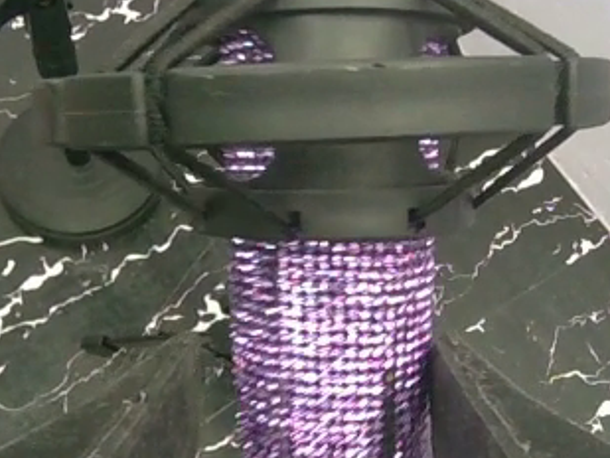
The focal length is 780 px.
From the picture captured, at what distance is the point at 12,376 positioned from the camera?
0.480 m

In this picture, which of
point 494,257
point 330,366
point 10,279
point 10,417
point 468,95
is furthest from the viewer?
point 494,257

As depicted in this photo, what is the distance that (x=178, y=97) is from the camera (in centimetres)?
11.1

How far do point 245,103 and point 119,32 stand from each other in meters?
0.522

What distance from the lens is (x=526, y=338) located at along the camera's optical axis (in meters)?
0.525

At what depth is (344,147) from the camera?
12.0 cm

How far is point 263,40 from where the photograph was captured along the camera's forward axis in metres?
0.126

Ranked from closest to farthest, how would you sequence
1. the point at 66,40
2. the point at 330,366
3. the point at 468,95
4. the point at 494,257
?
the point at 468,95 → the point at 330,366 → the point at 66,40 → the point at 494,257

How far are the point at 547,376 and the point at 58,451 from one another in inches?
18.67

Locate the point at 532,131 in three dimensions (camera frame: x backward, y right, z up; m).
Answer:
(-0.112, 0.033, 0.014)

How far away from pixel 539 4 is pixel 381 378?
46.2 centimetres

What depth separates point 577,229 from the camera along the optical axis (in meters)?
0.566

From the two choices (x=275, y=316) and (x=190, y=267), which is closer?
(x=275, y=316)

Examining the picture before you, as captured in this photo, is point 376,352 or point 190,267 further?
point 190,267

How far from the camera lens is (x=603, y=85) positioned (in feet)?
0.383

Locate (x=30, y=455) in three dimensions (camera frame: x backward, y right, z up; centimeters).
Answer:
(-8.8, -3.1, -2.6)

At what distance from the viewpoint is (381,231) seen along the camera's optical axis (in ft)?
0.401

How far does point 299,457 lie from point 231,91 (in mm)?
65

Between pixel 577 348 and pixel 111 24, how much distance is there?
1.373ft

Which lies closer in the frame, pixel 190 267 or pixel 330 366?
pixel 330 366

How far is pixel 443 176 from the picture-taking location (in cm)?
12.5

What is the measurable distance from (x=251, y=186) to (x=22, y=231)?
0.435 m

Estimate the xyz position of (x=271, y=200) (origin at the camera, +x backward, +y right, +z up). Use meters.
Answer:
(-0.124, -0.005, 0.005)
